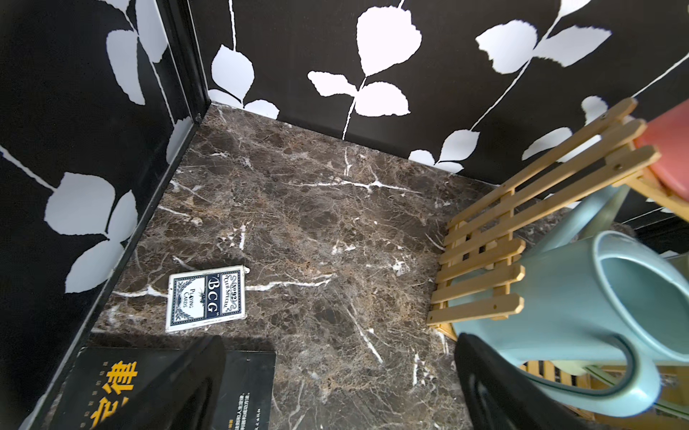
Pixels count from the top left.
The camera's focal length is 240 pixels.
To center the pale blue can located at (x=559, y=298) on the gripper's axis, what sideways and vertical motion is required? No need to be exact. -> Right: 9 in, then down: 4 in
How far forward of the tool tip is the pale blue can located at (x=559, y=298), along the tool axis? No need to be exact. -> Roughly 5 in
